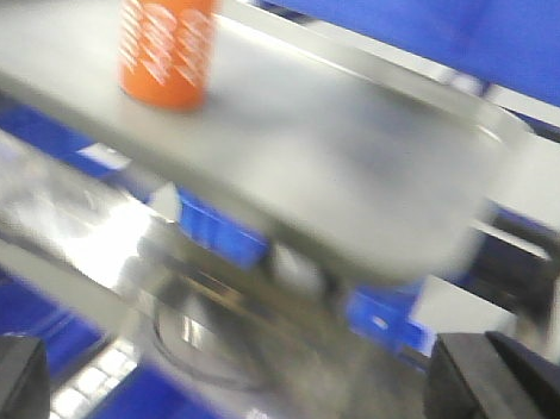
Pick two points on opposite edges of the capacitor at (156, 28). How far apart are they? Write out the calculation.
Actual size ≈ 4.5 cm
Edges: (122, 26), (212, 32)
Size in pixels = √((212 - 122)² + (32 - 26)²) = 90 px
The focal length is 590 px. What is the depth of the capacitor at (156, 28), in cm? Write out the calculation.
Depth = focal length × actual size / size in pixels = 590 × 4.5 / 90 = 29.5 cm
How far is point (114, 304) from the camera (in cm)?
22.3
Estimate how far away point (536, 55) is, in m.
0.495
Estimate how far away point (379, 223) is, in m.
0.276
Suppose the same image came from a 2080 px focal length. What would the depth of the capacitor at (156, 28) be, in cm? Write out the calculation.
Depth = focal length × actual size / size in pixels = 2080 × 4.5 / 90 = 104.0 cm
